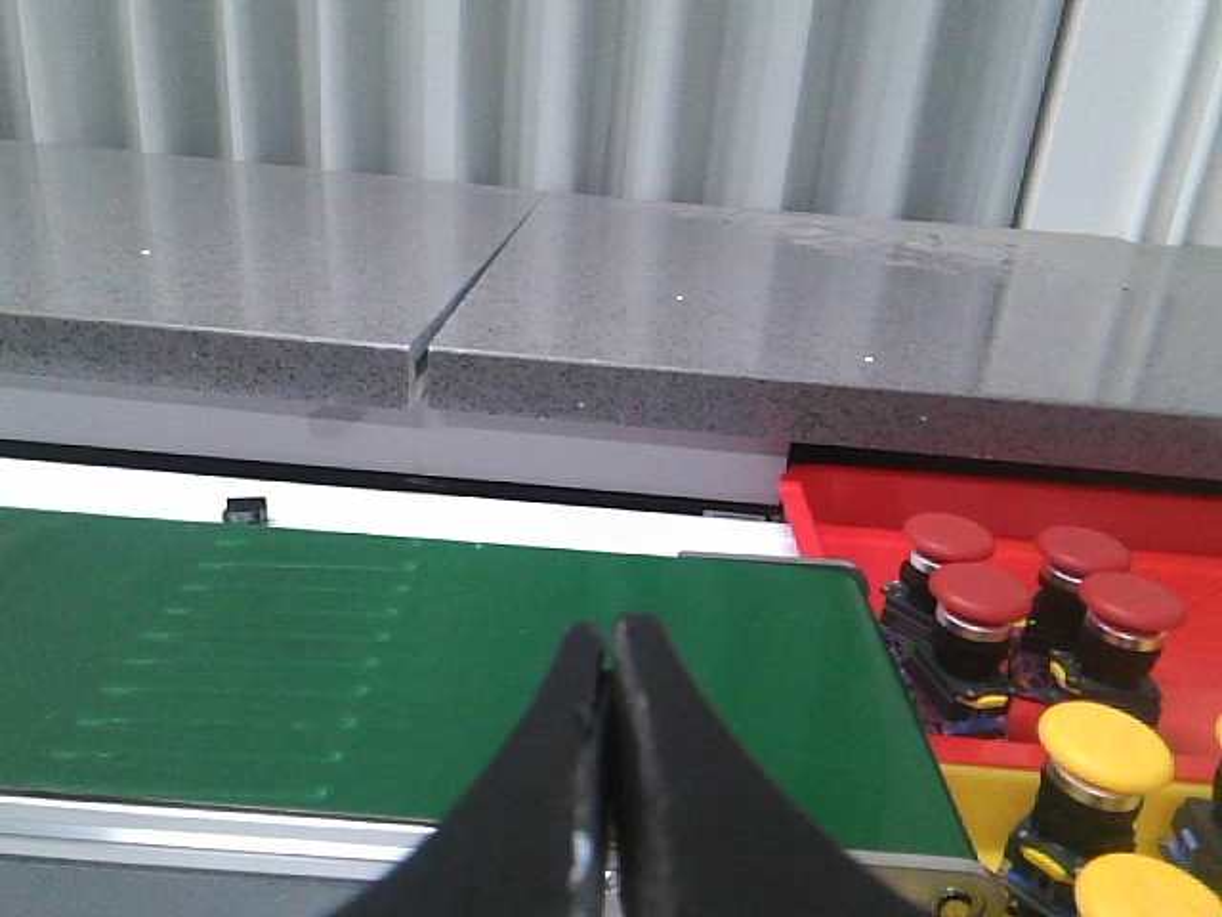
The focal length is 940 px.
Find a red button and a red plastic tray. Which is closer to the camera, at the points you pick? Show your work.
Red button: at (1131, 602), depth ≈ 36.7 cm
Red plastic tray: at (846, 511), depth ≈ 56.4 cm
Comparison: 36.7 < 56.4
Closer: red button
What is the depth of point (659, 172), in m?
1.021
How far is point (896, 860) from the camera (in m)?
0.254
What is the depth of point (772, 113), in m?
1.001
